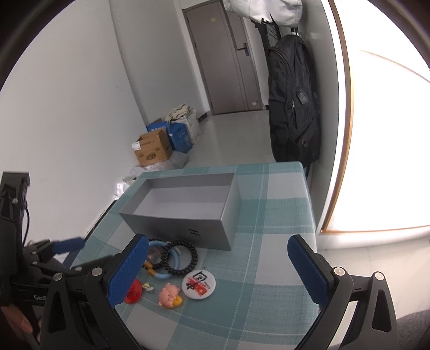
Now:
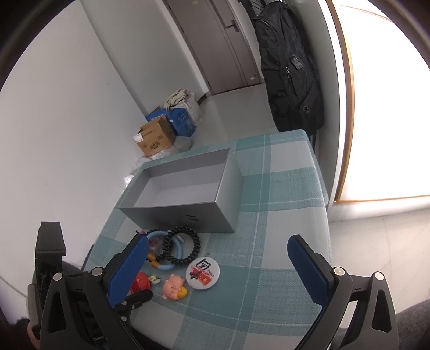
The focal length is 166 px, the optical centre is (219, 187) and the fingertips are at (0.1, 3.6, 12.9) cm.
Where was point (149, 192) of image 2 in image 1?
[148, 202]
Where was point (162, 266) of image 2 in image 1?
[159, 275]
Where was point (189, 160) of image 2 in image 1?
[193, 178]
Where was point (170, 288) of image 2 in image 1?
[167, 295]
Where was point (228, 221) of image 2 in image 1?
[227, 239]
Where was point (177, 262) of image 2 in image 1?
[174, 272]
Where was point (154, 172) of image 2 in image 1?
[157, 183]
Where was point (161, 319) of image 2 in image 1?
[154, 325]
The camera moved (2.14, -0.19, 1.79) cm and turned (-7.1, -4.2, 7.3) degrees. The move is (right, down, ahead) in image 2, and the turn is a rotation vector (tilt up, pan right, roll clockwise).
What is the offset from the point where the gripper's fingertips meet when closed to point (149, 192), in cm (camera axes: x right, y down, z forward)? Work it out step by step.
Same point in image 1: (148, 202)
Lens distortion: too large to triangulate
Depth by eye ≈ 30.1 cm
Right of the camera ≈ -13.5 cm
Down from the camera ≈ 1.0 cm
From the fingertips = (right, down, depth) - fingertips = (-13.5, 1.0, 30.1) - (0.1, 3.6, 12.9) = (-13.6, -2.6, 17.2) cm
Would closing now pinch that exact spot? no
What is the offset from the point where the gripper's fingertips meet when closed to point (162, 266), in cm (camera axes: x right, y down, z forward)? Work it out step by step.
Same point in image 1: (159, 275)
Lens distortion: large, but it has little effect on this depth
Corrected for the turn = (159, 275) rotated by (7.1, 4.2, -7.3) degrees = (185, 254)
Disparity in x = 185 - 162 = 23 px
Pixels from centre = 185 - 219 = -34 px
Depth = (focal length · move right - pixels from centre · move ahead) / disparity = (166 · 2.14 - (-34) · 1.79) / 23 = (355.24 - (-60.86)) / 23 = 416.1 / 23 = 18.1 cm
Right of the camera ≈ -7.1 cm
Down from the camera ≈ 9.9 cm
From the fingertips = (right, down, depth) - fingertips = (-7.1, 9.9, 18.1) - (0.1, 3.6, 12.9) = (-7.2, 6.3, 5.2) cm
Would closing now pinch that exact spot? no
